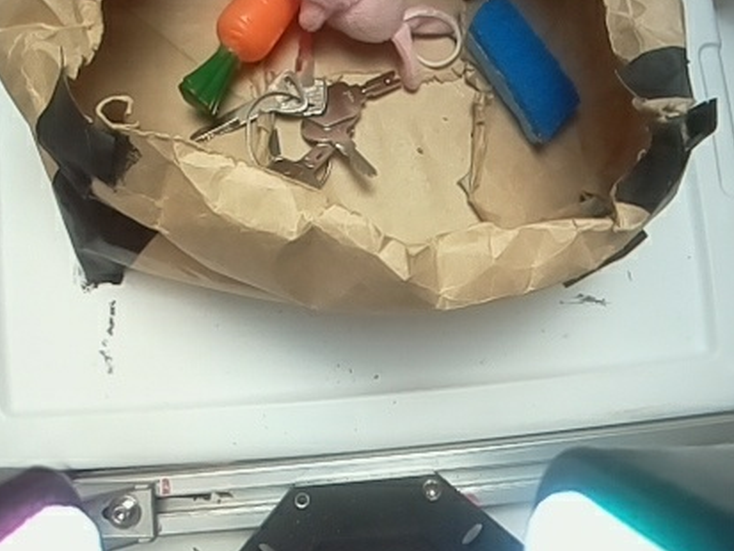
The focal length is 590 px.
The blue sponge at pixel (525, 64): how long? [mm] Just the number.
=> 74
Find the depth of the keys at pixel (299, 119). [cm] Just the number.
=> 29.8
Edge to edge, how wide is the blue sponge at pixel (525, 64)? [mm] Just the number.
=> 31
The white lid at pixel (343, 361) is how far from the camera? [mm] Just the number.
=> 287
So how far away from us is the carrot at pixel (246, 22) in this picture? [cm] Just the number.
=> 27.7
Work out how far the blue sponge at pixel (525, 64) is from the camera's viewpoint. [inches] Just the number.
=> 10.8
